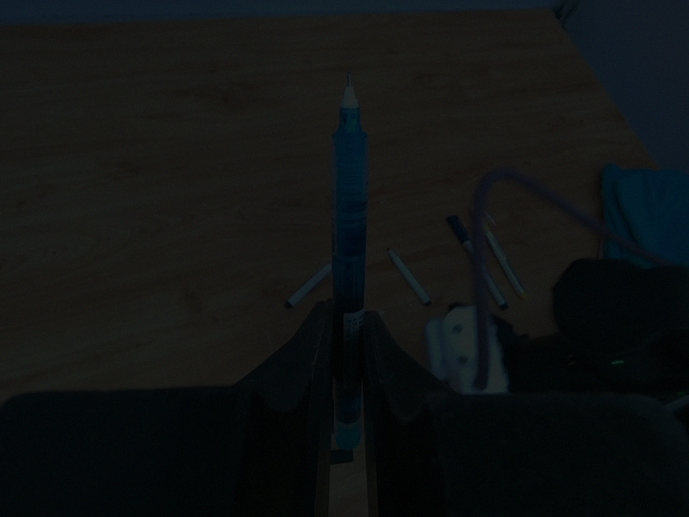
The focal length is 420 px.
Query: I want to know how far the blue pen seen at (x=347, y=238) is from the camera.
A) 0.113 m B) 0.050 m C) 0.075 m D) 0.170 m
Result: A) 0.113 m
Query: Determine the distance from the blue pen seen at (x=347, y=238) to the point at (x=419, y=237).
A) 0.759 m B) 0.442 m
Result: B) 0.442 m
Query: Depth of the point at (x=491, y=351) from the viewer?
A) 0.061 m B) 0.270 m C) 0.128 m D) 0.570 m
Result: B) 0.270 m
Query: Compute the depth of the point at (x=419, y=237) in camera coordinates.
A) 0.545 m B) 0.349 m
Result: A) 0.545 m
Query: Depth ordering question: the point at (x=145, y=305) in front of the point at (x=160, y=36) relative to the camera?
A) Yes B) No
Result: A) Yes
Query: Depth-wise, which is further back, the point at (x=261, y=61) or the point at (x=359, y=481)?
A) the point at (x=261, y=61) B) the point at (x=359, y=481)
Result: A) the point at (x=261, y=61)
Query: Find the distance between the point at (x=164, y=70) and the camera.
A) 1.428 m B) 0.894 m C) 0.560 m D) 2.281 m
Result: C) 0.560 m
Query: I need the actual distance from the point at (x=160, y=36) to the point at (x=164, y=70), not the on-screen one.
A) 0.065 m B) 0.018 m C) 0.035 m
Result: A) 0.065 m
